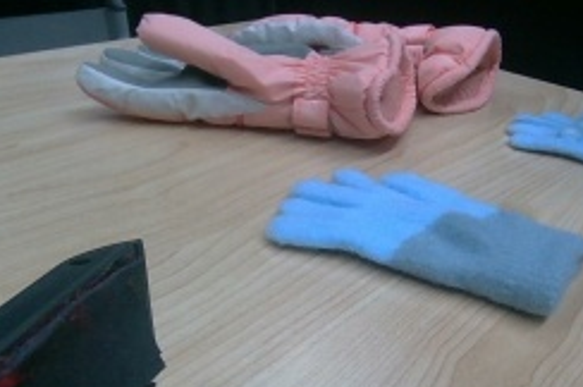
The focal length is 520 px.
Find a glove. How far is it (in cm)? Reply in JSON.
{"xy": [397, 220], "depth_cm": 23.1}
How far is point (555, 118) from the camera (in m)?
0.361
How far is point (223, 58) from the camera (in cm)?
30.3
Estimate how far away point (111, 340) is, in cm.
7.8
